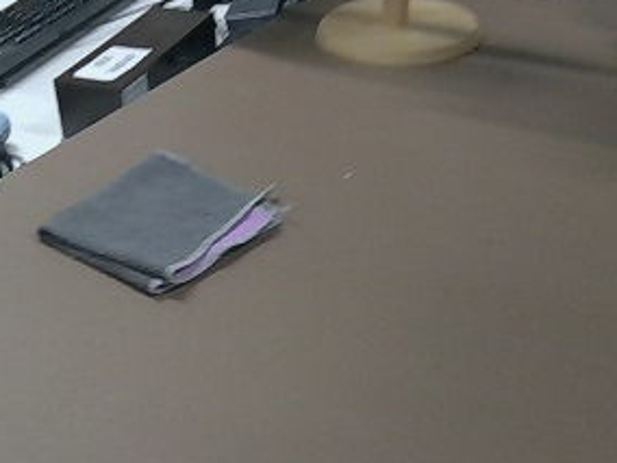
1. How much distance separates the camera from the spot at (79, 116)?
The z-distance from the camera to the spot at (79, 116) is 98.1 cm.
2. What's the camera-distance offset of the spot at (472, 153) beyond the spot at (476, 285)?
The difference in camera distance, the spot at (472, 153) minus the spot at (476, 285), is 13.8 cm.
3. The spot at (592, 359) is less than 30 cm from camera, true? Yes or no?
No
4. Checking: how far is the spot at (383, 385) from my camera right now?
The camera is separated from the spot at (383, 385) by 54.4 cm.
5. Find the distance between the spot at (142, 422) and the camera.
The estimated depth of the spot at (142, 422) from the camera is 51.9 cm.
